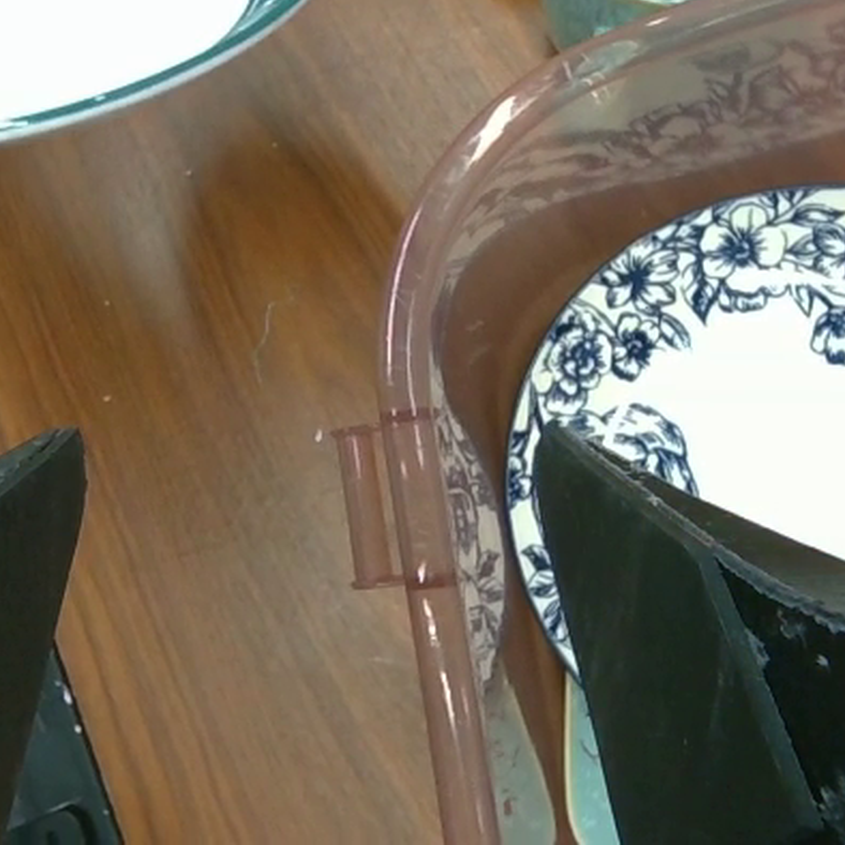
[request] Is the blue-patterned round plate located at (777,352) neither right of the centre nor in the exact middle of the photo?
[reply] No
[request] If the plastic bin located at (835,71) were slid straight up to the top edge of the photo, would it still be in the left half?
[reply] No
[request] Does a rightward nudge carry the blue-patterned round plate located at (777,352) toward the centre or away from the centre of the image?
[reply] Away from the centre
